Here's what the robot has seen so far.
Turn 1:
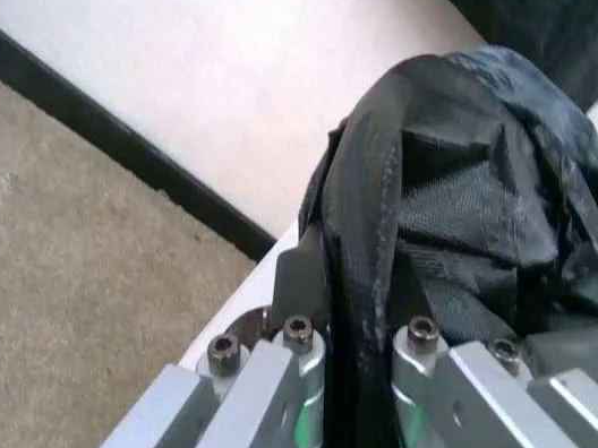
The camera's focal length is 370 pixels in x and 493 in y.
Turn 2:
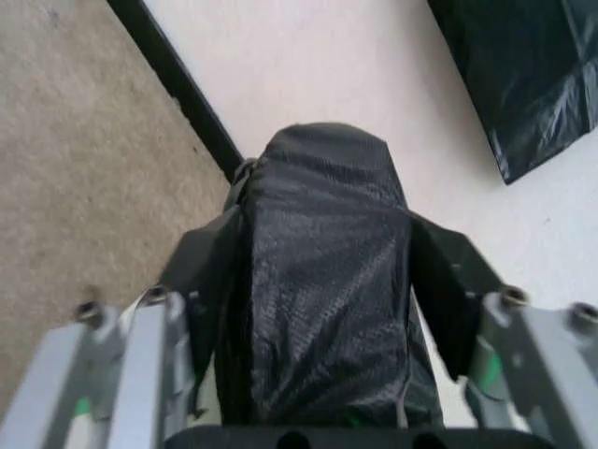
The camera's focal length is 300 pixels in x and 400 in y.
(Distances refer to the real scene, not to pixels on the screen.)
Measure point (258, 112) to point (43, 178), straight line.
About 32.1 centimetres
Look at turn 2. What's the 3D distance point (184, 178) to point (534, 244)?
About 61.1 centimetres
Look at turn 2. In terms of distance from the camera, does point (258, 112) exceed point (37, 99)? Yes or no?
Yes
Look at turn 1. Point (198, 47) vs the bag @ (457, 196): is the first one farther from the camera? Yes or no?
Yes
